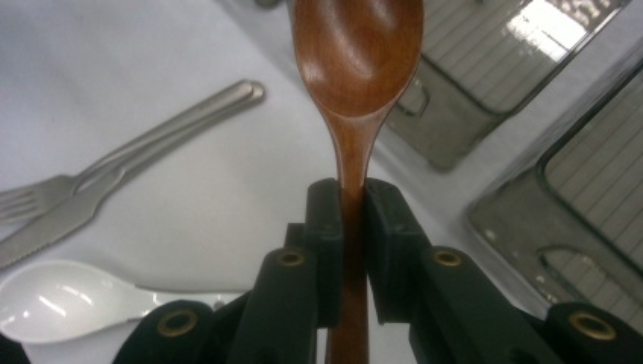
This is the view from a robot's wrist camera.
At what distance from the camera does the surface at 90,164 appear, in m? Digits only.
0.220
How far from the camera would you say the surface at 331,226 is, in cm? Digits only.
7.5
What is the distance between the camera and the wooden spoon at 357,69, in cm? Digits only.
8.3
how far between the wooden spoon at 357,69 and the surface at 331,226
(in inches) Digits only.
1.6
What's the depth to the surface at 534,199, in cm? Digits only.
13.7
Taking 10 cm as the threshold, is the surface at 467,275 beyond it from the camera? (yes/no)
No.
